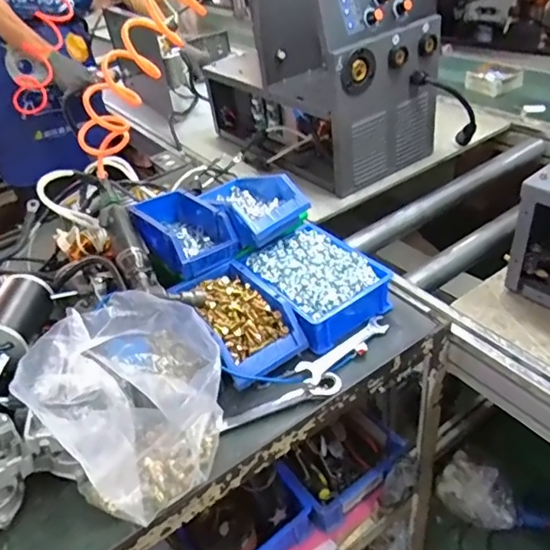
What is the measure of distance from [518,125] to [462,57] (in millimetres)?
516

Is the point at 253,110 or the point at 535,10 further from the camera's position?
the point at 535,10

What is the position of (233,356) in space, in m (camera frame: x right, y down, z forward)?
(-0.053, 0.104, 0.664)

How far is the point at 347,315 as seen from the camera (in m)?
0.730

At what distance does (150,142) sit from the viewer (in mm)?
1449

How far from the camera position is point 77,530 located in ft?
1.810

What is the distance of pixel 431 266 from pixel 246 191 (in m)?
0.338

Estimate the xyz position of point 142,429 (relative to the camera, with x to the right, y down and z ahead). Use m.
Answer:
(-0.160, 0.186, 0.624)

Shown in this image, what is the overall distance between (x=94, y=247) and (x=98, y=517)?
1.473ft

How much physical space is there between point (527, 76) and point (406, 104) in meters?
0.569

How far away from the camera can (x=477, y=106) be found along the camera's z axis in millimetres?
1349

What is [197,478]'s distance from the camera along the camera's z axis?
22.38 inches

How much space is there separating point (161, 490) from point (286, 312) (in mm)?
263

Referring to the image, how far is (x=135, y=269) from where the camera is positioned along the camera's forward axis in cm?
69.2

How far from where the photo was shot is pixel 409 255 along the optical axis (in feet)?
4.153

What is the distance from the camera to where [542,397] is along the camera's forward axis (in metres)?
0.632

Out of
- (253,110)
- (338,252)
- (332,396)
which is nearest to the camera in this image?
(332,396)

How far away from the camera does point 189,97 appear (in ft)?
5.409

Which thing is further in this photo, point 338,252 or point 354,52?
point 354,52

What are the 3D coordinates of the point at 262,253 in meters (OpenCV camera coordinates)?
(-0.019, -0.034, 0.795)

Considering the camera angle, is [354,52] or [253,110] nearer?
[354,52]

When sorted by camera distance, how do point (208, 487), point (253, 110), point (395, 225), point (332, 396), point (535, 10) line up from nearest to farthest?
point (208, 487) → point (332, 396) → point (395, 225) → point (253, 110) → point (535, 10)

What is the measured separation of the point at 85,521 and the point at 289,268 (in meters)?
0.408
